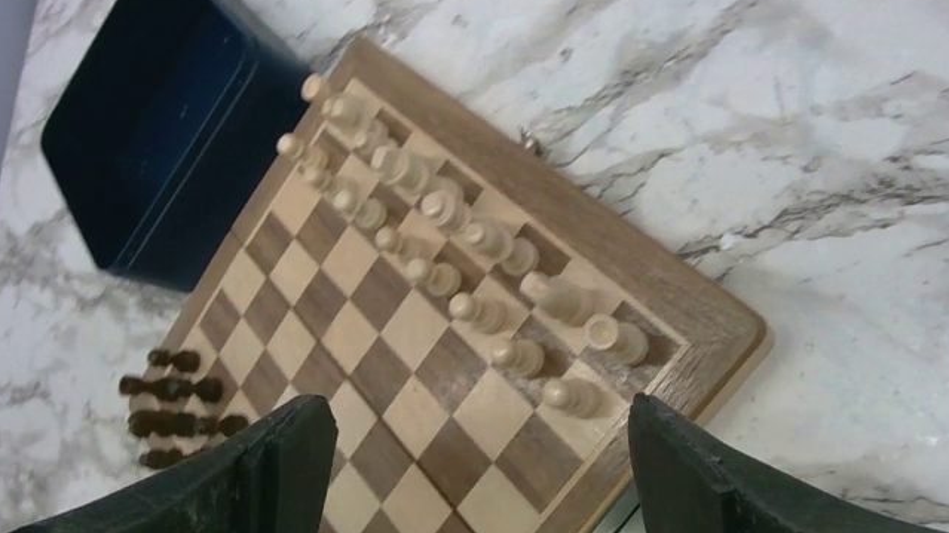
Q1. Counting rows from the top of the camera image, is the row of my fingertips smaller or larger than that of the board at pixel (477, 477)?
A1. smaller

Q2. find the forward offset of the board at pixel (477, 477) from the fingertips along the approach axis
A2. 50 millimeters

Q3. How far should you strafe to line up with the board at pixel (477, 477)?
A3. left by 5 millimeters

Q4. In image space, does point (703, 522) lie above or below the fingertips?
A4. below

